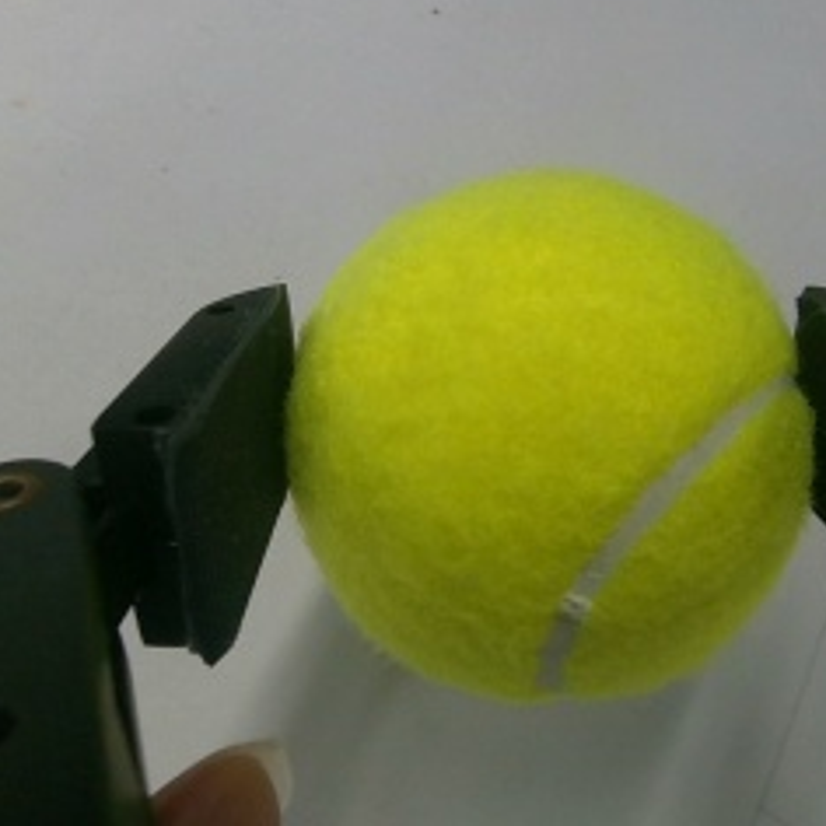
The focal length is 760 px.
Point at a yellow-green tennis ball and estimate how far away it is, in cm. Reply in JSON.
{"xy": [551, 418], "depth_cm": 6.3}
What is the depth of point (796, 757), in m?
0.141
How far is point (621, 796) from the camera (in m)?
0.135
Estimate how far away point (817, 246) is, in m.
0.188
